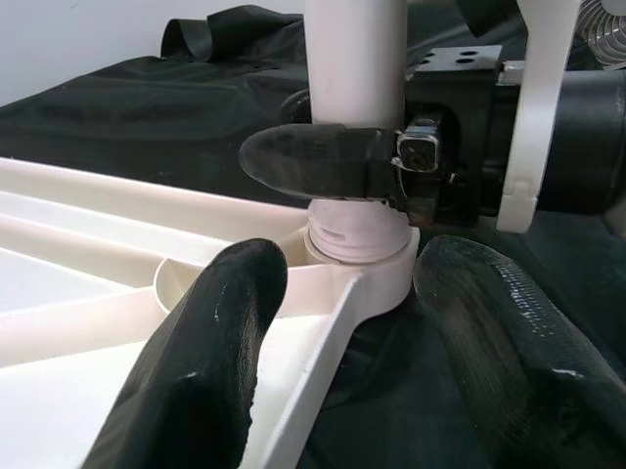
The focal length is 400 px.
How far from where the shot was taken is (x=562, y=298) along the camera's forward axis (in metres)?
0.19

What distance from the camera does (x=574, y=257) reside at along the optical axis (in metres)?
0.21

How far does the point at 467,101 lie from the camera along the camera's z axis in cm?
11.8

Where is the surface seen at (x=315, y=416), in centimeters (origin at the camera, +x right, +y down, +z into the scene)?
(-0.1, 6.6, 15.1)

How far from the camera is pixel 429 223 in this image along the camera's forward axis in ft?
0.45

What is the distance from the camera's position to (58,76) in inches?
20.52

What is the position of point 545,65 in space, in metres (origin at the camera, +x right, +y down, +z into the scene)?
(0.057, -0.044, 0.101)

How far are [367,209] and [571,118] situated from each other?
72 millimetres

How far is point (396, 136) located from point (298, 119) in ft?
0.21

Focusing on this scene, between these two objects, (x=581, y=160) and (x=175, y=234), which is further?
(x=175, y=234)

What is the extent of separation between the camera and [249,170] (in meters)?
0.16

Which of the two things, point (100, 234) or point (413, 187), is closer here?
point (413, 187)

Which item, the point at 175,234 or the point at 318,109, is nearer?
the point at 318,109

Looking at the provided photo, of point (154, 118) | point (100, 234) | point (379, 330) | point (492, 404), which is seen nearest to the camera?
point (492, 404)

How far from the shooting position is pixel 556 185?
120 mm

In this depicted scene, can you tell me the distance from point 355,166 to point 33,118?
1.390ft

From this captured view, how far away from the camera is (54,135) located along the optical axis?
37.8cm

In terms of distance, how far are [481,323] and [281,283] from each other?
49mm

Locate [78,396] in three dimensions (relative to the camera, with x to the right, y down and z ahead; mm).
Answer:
(-100, 65, 169)

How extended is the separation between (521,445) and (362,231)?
11.0cm

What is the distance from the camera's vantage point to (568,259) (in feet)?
0.67

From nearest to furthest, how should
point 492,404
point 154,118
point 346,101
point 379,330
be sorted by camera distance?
point 492,404, point 346,101, point 379,330, point 154,118

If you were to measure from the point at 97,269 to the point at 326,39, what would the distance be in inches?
6.49
